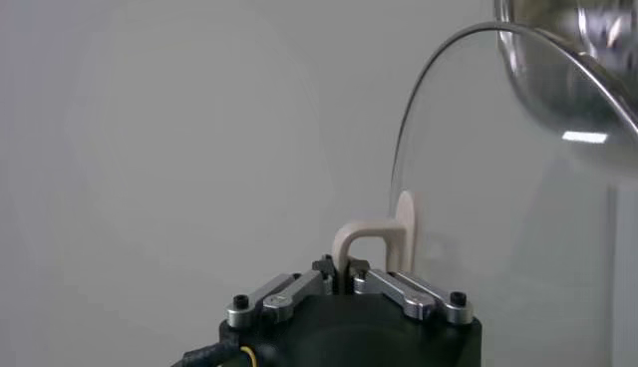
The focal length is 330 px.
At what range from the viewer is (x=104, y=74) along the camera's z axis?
0.622m

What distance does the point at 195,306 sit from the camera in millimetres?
682

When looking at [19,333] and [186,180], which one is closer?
[186,180]

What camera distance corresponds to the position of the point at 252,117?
1.903 feet

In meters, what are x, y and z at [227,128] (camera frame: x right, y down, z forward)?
(-0.171, -0.106, 0.594)

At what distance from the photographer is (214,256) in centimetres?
65.4

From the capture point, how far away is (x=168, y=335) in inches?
28.00

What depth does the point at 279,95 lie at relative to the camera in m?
0.562

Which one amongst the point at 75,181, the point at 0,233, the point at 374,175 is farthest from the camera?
the point at 0,233

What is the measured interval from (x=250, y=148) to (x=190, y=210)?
7.19 inches

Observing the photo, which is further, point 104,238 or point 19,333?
point 19,333

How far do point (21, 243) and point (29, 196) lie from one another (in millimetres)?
124

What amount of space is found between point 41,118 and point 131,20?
0.978 feet

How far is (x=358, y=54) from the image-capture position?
52.3cm

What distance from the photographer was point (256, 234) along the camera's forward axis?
2.047 feet

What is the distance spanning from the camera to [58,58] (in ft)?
2.089

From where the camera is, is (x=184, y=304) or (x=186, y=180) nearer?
(x=186, y=180)

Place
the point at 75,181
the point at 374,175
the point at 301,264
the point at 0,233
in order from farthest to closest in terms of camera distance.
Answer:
the point at 0,233 → the point at 75,181 → the point at 301,264 → the point at 374,175

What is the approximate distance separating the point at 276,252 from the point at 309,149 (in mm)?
207

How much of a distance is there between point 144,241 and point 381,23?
2.032 feet

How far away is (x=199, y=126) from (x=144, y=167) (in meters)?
0.153

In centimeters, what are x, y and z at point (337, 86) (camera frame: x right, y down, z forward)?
(2.5, -16.5, 53.9)

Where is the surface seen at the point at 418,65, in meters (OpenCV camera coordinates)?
(0.151, -0.190, 0.512)
